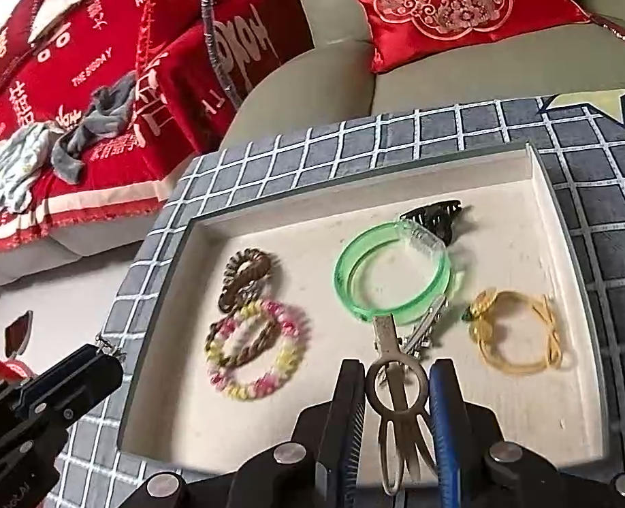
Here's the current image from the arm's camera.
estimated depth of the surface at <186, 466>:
248 millimeters
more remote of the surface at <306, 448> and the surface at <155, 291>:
the surface at <155, 291>
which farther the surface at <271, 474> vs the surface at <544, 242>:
the surface at <544, 242>
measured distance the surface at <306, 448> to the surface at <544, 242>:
222 millimeters
